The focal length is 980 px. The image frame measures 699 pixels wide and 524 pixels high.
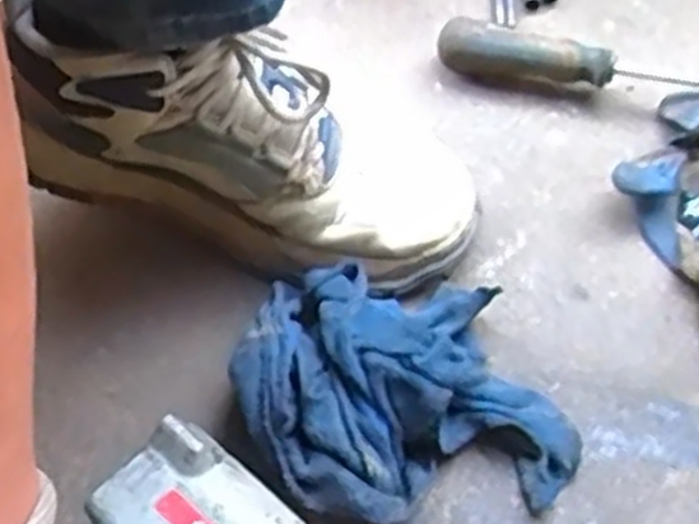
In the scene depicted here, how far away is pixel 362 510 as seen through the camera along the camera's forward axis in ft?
1.453

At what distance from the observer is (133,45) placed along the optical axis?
0.406 meters

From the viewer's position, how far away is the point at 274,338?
1.542 feet

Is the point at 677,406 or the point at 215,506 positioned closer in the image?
the point at 215,506

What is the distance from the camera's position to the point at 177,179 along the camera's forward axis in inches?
20.31

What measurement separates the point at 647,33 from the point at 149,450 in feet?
1.354

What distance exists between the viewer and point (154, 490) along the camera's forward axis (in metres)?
0.405

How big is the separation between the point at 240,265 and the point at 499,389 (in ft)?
0.518

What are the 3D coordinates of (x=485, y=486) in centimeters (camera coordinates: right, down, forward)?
(6.6, 11.0, 48.3)

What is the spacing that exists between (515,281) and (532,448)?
0.323 ft

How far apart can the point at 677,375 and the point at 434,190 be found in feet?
0.508

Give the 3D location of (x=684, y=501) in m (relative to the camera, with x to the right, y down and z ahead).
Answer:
(0.158, 0.113, 0.474)

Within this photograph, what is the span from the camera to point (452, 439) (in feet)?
1.584

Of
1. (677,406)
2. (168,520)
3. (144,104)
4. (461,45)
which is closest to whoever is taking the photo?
(168,520)

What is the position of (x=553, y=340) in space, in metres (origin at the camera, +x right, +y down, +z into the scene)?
(0.107, 0.041, 0.522)

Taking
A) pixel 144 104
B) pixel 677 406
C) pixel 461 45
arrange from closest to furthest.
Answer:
pixel 144 104, pixel 677 406, pixel 461 45

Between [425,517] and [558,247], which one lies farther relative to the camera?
[558,247]

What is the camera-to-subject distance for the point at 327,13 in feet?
2.125

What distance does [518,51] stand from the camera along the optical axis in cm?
58.9

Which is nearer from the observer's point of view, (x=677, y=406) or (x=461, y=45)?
(x=677, y=406)

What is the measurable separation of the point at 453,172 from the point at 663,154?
118mm

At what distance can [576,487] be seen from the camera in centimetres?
48.1
